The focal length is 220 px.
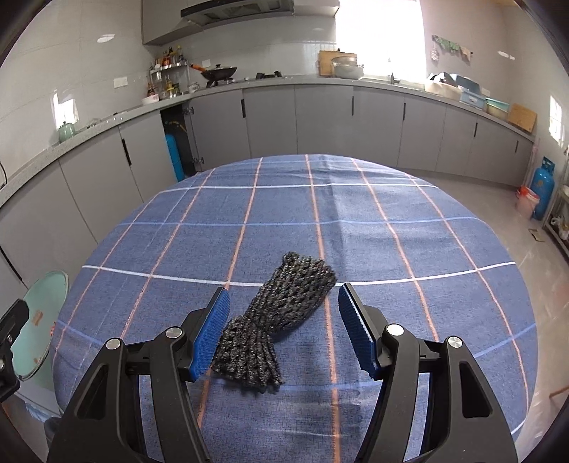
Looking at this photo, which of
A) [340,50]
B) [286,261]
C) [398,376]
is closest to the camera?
[398,376]

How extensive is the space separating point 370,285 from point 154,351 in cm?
17.7

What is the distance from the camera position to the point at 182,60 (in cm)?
149.2

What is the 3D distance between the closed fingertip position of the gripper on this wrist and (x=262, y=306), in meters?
0.03

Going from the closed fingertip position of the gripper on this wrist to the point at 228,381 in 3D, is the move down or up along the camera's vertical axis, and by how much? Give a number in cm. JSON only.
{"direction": "down", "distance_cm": 6.9}

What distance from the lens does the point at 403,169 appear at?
1647 millimetres

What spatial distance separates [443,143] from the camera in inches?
55.94

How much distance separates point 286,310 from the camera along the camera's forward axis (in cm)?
14.7

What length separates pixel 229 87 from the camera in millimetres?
1334

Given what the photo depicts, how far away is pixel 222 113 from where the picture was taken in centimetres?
147.4

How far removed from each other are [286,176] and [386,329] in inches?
12.52

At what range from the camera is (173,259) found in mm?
227

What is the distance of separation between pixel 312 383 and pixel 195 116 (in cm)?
184.6

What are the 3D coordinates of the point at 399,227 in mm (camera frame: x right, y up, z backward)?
(146, 8, -243)

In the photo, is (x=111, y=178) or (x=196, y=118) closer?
(x=111, y=178)

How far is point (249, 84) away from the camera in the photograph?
1.32 m

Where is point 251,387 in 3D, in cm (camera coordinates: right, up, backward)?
(-2.1, -10.6, -12.5)

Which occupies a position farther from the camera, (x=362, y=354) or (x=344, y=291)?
(x=344, y=291)

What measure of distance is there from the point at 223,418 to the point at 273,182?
321 millimetres

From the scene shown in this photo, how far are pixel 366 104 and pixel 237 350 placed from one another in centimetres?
173.0

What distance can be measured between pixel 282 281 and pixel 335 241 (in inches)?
3.82

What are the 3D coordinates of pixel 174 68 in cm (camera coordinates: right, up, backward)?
(-109.5, 168.5, -157.3)

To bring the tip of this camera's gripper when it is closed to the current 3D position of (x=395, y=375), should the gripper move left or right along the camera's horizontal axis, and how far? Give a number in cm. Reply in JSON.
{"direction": "right", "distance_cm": 3.4}

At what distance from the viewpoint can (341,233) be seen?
24.6cm

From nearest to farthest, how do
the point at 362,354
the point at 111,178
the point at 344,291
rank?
the point at 362,354 < the point at 344,291 < the point at 111,178

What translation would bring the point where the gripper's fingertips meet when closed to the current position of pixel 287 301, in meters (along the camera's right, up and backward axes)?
(0.003, -0.011, -0.022)

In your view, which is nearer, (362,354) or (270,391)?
(362,354)
